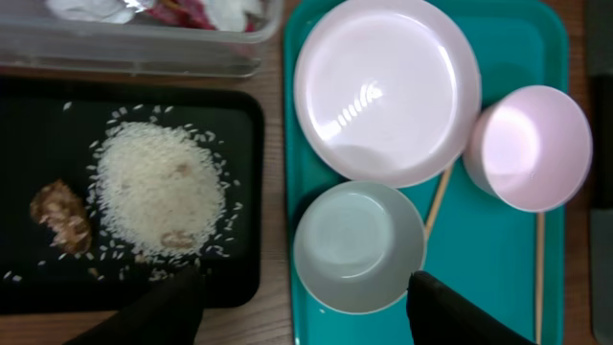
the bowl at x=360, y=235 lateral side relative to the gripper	right
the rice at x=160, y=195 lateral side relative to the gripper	left
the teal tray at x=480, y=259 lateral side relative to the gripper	right
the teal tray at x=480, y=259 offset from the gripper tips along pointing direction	19.6 cm
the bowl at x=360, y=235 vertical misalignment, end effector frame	down by 12.3 cm
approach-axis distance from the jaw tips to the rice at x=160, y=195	17.4 cm
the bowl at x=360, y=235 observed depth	31.5 cm
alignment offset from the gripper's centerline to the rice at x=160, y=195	left by 13.4 cm, down by 7.1 cm
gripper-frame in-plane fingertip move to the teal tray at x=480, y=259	right by 19.2 cm, down by 16.5 cm
